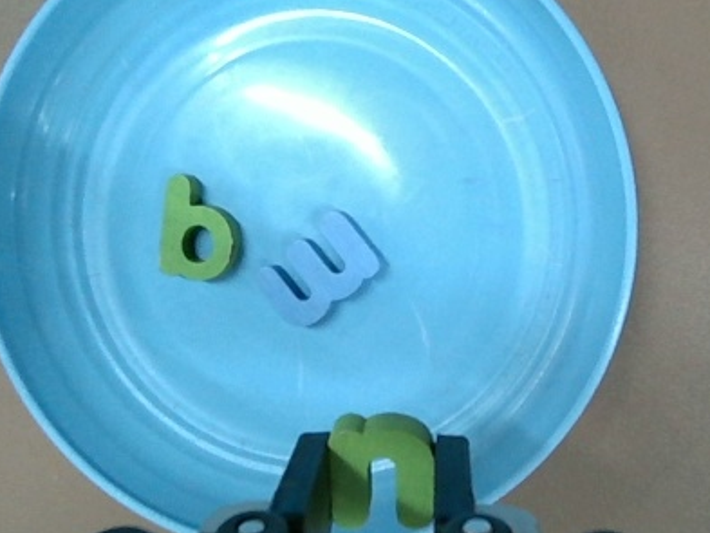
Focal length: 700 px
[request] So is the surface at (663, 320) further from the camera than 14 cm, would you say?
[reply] yep
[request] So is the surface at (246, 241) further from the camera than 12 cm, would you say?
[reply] yep
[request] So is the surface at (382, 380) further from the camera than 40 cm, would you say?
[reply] nope
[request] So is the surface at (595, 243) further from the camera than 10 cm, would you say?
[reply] yep
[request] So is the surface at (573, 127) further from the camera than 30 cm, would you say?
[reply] nope
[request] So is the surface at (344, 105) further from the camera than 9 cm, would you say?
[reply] yep
